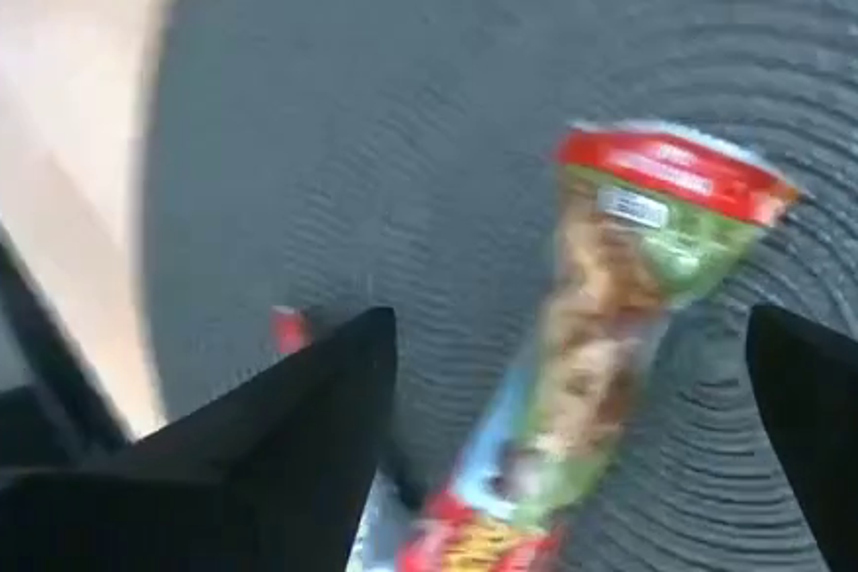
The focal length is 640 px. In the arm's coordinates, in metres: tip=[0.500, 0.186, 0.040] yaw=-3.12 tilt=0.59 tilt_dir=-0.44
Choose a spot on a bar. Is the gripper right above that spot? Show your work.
Bar: pixel (631, 259)
Spot straight below the gripper: (584, 323)
Error right in the image ~ 0.008 m
Error up in the image ~ 0.012 m
Image right, in the arm's axes = (cos(yaw), sin(yaw)) = (cos(-3.12), sin(-3.12)) = (-1.000, -0.022)
Image up, in the arm's axes = (-sin(yaw), cos(yaw)) = (0.022, -1.000)
Move = error right * image right + error up * image up = 0.008 * (-1.000, -0.022) + 0.012 * (0.022, -1.000) = (-0.008, -0.012) m
New position = tip + move = (0.500, 0.186) + (-0.008, -0.012) = (0.492, 0.174) m
Length of the move = sqrt((-0.008)**2 + (-0.012)**2) = 0.014 m
Lined up (within 0.02 m)? 0.014 < 0.02, so yes
